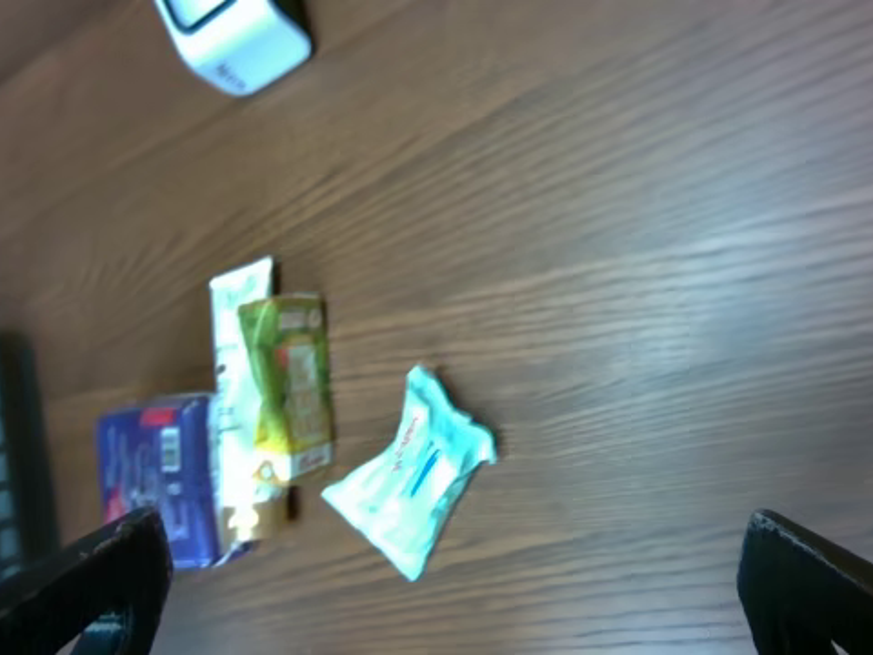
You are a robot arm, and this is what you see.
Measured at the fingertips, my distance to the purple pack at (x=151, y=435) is 17in.
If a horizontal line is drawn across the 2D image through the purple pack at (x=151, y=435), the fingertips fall below it.
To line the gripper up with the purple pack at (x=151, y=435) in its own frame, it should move 9in left and 8in down.
